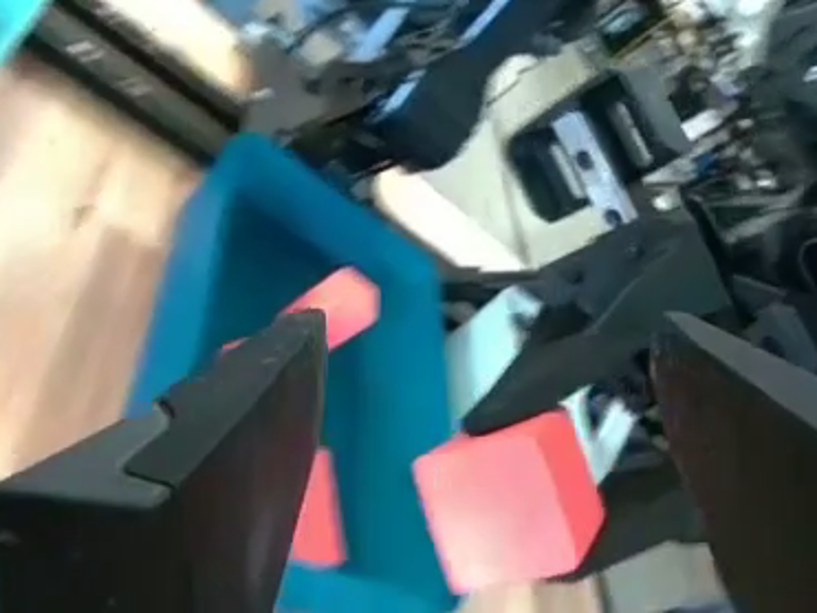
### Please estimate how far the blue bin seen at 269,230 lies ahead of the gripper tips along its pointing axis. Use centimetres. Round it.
38 centimetres

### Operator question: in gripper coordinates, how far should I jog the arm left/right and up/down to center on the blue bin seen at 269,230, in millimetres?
left by 131 millimetres, then down by 122 millimetres

